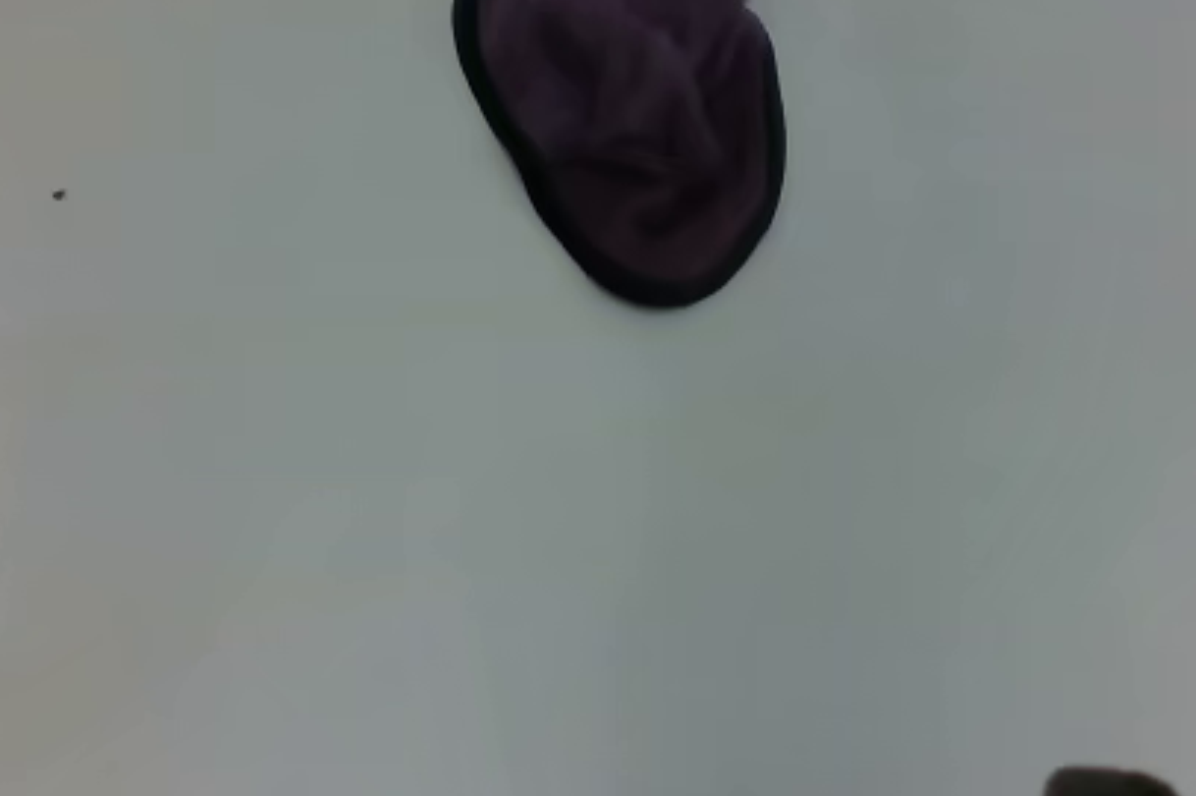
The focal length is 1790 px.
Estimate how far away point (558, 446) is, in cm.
54.8
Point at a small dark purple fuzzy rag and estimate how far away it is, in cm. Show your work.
Position in the image: (608, 36)
Endpoints: (455, 25), (782, 159)
Size in pixels = sqrt((782 - 455)^2 + (159 - 25)^2) = 353 px
Real size: about 12.5 cm
Distance from the camera = focal length * real size / size in pixels = 1790 * 12.5 / 353 = 63.4 cm
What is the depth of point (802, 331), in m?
0.577
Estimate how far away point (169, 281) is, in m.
0.571
